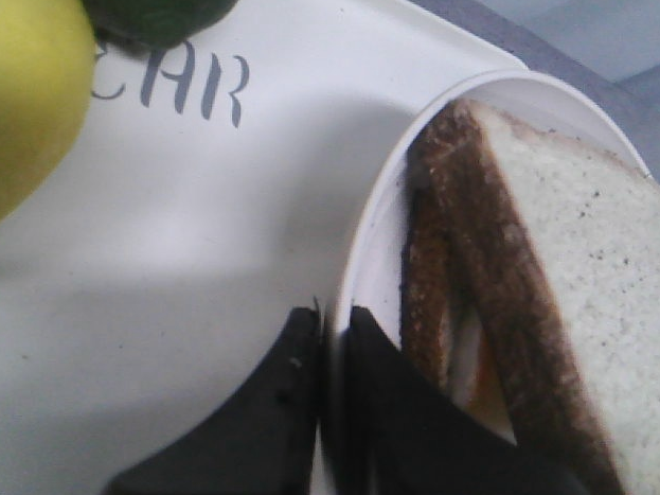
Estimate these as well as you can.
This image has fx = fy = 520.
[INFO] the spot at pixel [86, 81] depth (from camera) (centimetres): 11.1
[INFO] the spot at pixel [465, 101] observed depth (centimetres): 15.4
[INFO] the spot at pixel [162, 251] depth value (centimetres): 16.2
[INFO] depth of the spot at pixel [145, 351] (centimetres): 15.2
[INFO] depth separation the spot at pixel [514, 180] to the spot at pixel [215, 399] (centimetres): 2.4
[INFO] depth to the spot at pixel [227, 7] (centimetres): 15.5
